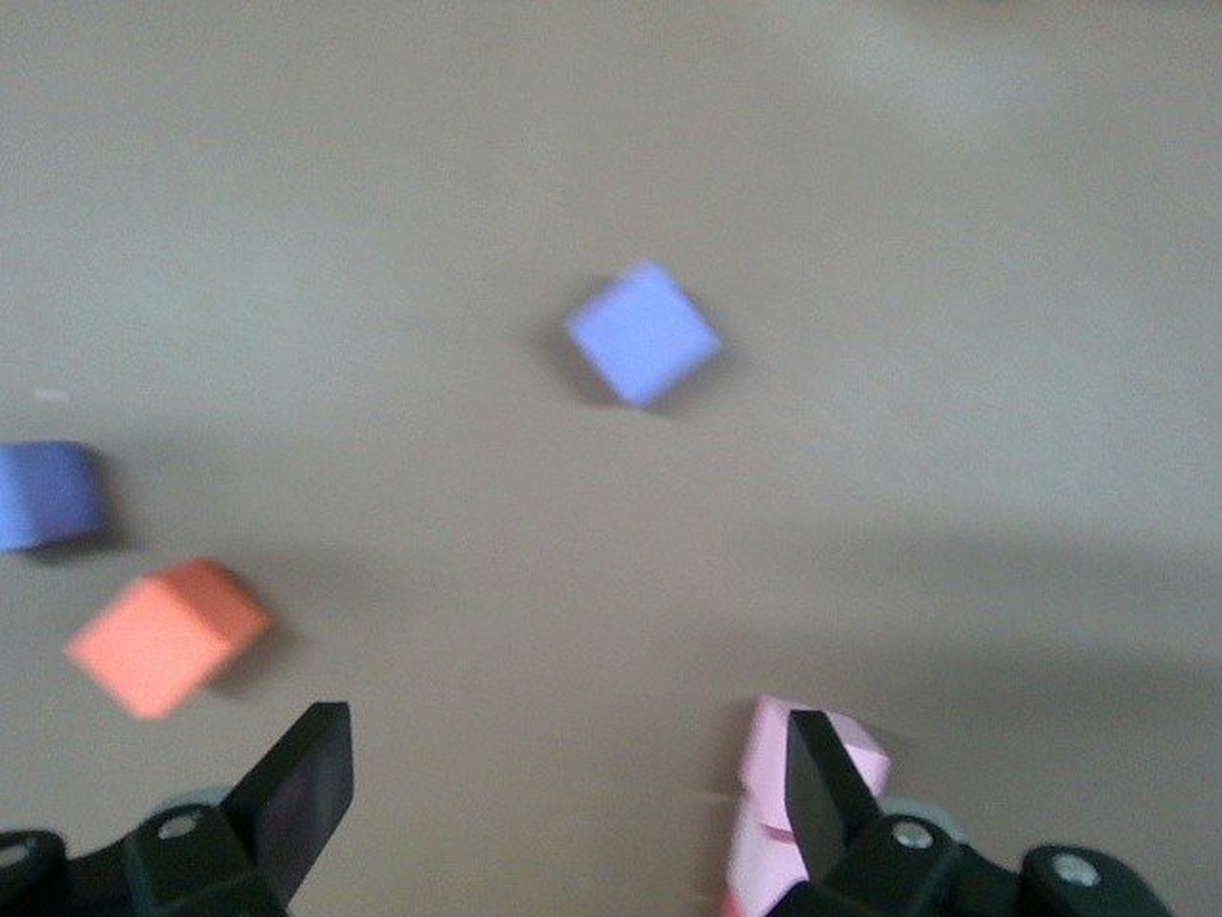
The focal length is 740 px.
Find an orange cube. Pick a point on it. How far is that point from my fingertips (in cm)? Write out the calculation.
Where the fingertips would meet: pixel (570, 746), depth ≈ 16.4 cm
Orange cube: pixel (170, 637), depth ≈ 41.9 cm
Ahead = object depth − fingertip depth = 41.9 − 16.4 = 25.5 cm
Right of the fingertips ≈ -24.5 cm
Down from the fingertips ≈ 3.5 cm
Straight-line distance = √(ahead² + right² + down²) = √(25.5² + (-24.5)² + 3.5²) = 35.5 cm
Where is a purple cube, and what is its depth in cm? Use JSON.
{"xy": [48, 495], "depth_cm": 44.0}
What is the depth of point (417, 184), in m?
0.47
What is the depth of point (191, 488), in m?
0.47
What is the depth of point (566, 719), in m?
0.49
